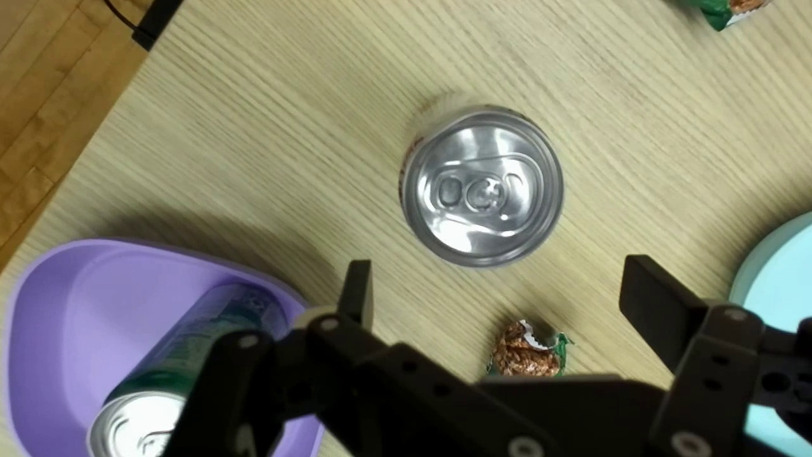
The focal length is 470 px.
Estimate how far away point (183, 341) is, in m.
0.204
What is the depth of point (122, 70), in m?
0.959
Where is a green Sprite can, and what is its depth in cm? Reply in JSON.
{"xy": [238, 306], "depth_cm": 24.2}
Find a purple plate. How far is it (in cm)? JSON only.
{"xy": [103, 294], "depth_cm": 27.9}
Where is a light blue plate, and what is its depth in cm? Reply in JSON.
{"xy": [771, 289], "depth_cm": 27.0}
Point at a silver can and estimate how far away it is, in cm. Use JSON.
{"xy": [480, 191], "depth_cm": 15.6}
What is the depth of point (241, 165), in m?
0.258
